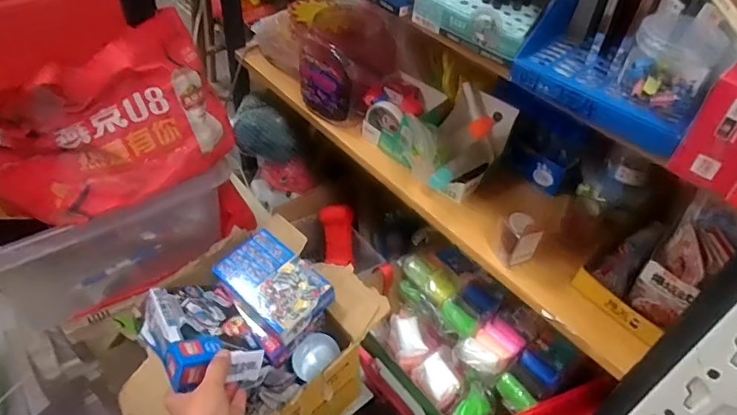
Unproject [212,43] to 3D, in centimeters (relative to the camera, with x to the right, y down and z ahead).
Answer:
(-46.0, -48.4, 152.7)

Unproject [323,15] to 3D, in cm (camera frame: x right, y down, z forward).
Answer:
(-7.0, -29.7, 80.3)

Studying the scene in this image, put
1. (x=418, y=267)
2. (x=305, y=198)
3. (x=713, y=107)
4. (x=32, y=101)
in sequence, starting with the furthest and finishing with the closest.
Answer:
(x=305, y=198), (x=418, y=267), (x=32, y=101), (x=713, y=107)

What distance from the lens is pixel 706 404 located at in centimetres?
44.4

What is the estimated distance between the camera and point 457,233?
740 millimetres

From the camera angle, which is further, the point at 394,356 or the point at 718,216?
the point at 394,356

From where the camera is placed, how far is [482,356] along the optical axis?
0.759 metres

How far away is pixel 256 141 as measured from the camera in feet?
3.378

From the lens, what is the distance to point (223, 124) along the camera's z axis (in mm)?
743

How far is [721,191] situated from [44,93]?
2.206 feet

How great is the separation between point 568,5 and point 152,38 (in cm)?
49.1

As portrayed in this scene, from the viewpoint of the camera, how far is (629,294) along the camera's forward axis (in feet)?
2.095

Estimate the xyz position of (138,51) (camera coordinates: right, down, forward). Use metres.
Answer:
(-0.282, -0.191, 0.635)

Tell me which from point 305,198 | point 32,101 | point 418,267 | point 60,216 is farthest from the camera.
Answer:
point 305,198

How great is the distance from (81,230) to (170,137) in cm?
16.7

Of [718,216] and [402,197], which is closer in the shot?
[718,216]

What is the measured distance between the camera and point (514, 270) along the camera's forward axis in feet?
2.279

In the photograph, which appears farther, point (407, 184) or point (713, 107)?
point (407, 184)

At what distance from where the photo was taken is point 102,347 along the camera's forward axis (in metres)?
0.802

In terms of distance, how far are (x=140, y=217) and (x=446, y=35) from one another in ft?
1.551

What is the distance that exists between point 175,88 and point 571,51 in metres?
0.469

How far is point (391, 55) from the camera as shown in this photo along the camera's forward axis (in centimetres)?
86.2

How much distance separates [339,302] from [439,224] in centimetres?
18.2
